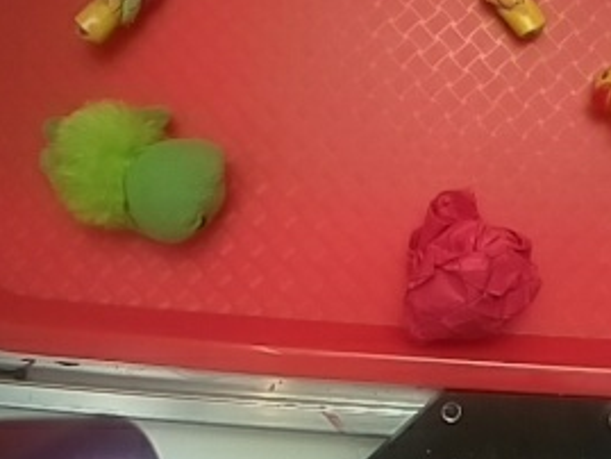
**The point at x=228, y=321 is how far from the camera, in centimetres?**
~31.0 cm

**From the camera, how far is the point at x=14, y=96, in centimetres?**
~32.9 cm

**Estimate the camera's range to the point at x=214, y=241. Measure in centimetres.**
~31.4 cm

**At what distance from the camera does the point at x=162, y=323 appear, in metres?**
~0.310 m

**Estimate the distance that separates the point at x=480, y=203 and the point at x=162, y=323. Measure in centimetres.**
~13.5 cm

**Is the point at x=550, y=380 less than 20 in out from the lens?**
yep

